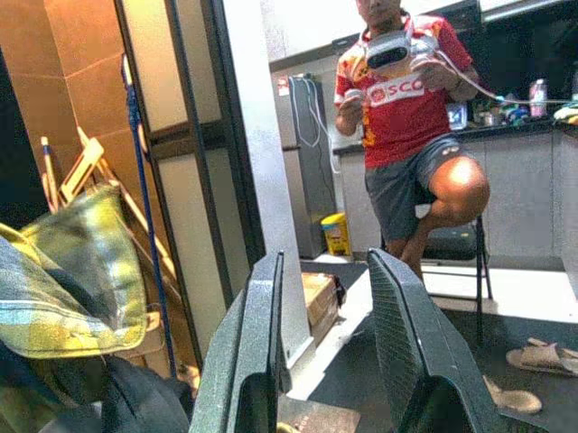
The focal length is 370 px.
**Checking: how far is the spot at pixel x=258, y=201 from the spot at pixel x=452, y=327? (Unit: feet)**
Straight line: 3.8 ft.

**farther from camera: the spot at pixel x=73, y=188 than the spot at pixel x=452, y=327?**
yes

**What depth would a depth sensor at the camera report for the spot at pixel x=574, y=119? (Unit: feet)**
It's 4.3 ft away.

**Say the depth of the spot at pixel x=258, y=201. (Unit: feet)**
About 4.0 ft.

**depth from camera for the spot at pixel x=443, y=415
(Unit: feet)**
0.2 ft, roughly.

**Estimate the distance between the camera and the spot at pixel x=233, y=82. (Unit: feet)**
The depth is 3.7 ft.

